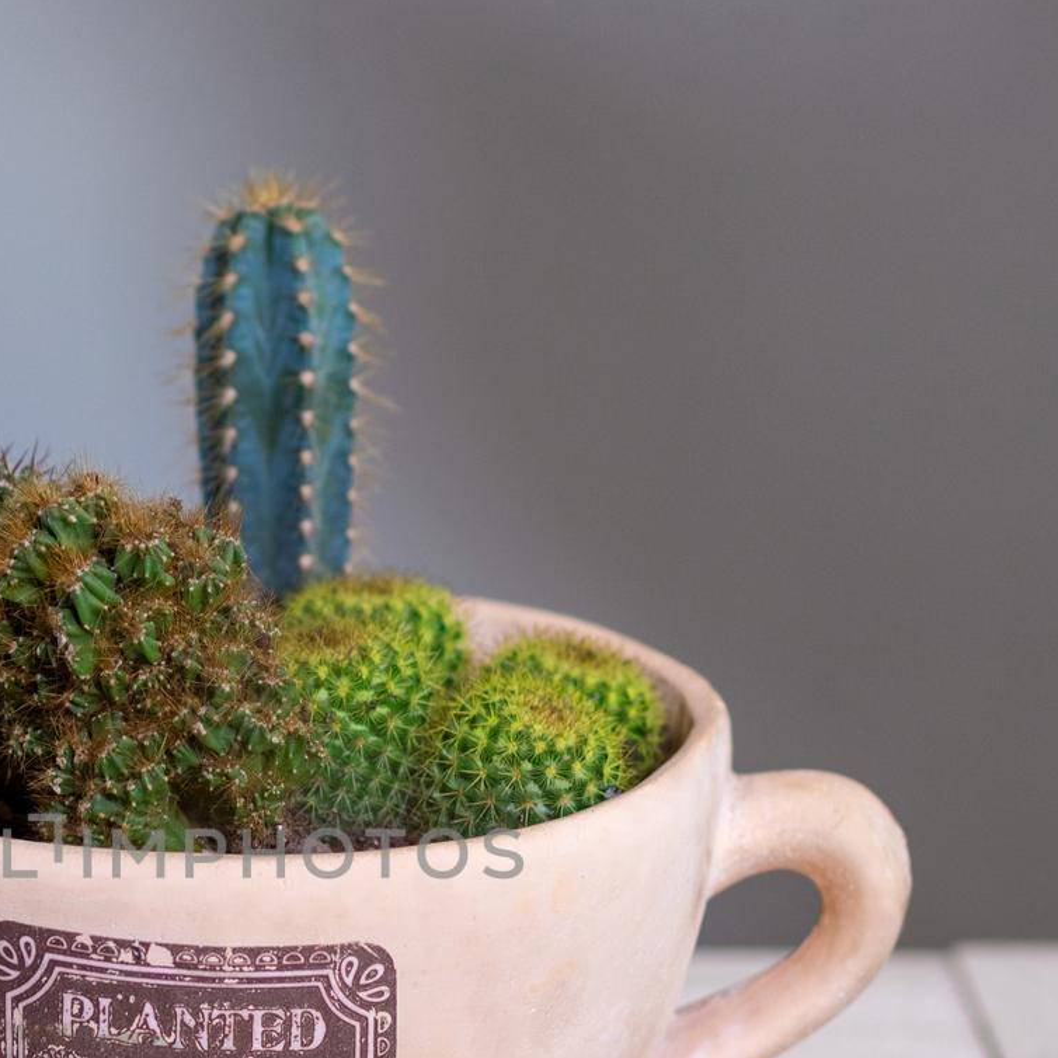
Seen from the camera, the ceramic cup planter lies at a depth of 543 mm.
The tall blue cactus near (277, 382) has a depth from the camera of 636 mm.
A string stretched from the ceramic cup planter near (284, 1048) to the tall blue cactus near (277, 382) would measure 142 mm.
